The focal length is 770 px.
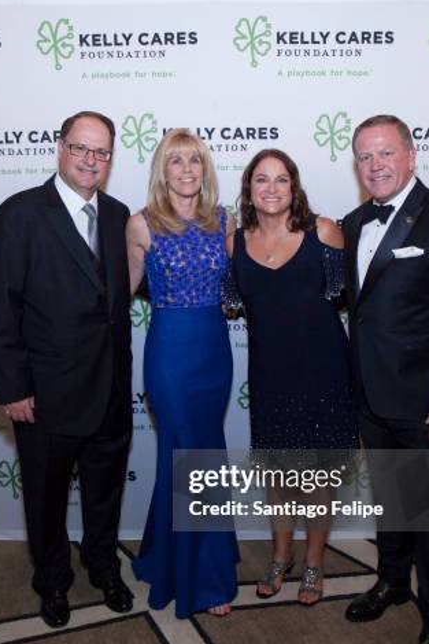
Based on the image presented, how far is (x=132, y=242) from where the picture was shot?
2955mm

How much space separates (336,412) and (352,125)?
1.27 m

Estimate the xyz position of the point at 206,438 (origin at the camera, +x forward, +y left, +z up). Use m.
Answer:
(2.94, 0.03, -0.45)

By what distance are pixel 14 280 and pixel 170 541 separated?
3.81 ft

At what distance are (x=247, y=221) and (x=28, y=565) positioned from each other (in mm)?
1848

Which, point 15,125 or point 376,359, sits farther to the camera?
point 15,125

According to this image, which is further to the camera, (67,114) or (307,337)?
(67,114)

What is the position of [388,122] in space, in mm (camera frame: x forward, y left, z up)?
(2508, -565, 644)

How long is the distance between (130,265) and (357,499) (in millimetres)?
1652

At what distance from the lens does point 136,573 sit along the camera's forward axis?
3.25m

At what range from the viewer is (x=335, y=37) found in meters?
3.25

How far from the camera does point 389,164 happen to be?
98.2 inches

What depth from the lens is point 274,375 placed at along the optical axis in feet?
9.45

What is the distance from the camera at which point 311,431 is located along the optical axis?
2.88 metres

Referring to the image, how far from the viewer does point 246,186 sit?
2.90 metres

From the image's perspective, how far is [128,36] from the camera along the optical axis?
3.27 m

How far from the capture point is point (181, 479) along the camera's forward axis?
9.65ft

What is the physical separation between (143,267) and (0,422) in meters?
1.21

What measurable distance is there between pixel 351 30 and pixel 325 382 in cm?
150

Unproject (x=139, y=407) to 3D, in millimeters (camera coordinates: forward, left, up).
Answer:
(3648, 357, -403)
